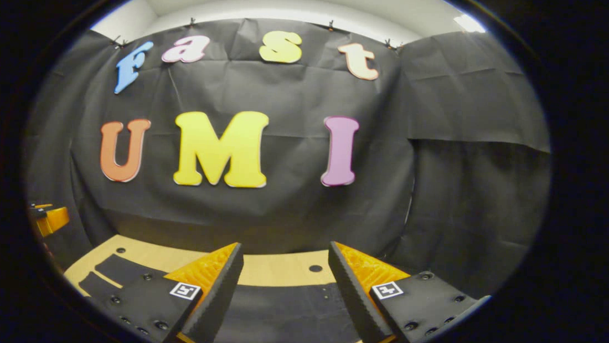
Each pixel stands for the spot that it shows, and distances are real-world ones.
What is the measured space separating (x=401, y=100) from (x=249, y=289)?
1.28m

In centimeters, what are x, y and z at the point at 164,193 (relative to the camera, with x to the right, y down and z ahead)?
(-57.9, 10.3, 57.2)

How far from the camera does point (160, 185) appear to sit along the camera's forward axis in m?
0.56

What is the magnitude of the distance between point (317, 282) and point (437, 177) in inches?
32.54

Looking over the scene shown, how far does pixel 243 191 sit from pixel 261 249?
12.07 inches

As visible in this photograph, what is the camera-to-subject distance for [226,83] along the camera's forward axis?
646 millimetres

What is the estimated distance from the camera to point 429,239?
736 mm

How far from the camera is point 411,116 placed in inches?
35.60

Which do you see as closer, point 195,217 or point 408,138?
point 195,217

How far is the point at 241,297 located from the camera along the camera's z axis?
1.226 feet

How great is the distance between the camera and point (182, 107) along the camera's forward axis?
0.58 meters

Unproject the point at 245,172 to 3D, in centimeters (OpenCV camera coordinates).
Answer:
(-23.5, 0.2, 68.5)

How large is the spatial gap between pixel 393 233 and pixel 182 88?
1.33 meters

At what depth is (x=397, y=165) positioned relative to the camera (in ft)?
2.80

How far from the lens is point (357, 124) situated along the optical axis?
2.602 feet

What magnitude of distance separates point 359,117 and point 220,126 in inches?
24.93

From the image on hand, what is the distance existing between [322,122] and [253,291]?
0.77m

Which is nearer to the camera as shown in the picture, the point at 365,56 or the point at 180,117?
the point at 180,117

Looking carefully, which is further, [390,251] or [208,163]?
[390,251]

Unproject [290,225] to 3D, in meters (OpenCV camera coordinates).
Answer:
(-0.054, 0.260, 0.727)

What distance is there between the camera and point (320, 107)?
759 mm
